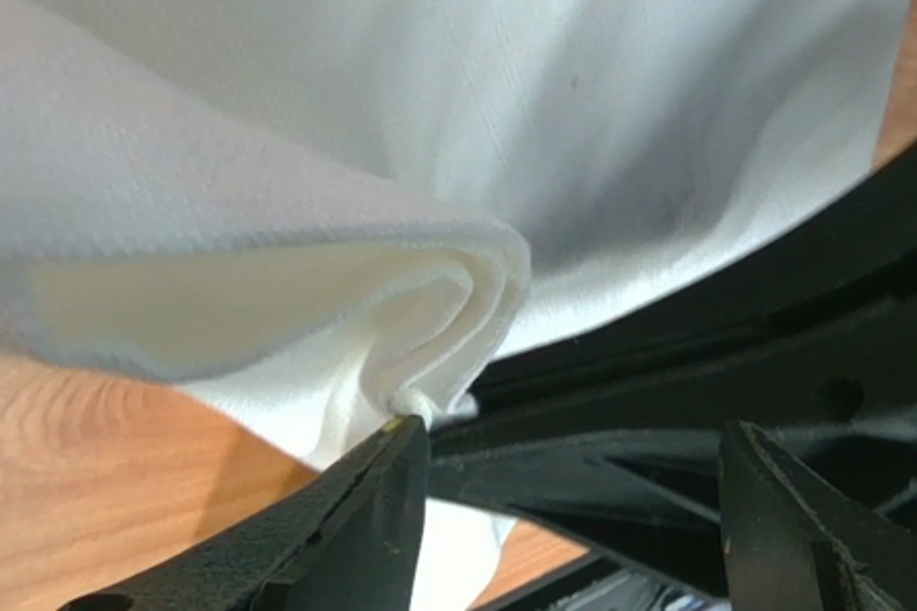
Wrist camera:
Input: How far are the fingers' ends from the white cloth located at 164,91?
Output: about 7.9 centimeters
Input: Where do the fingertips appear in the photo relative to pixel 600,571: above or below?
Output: above
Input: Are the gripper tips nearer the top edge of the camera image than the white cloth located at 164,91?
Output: no
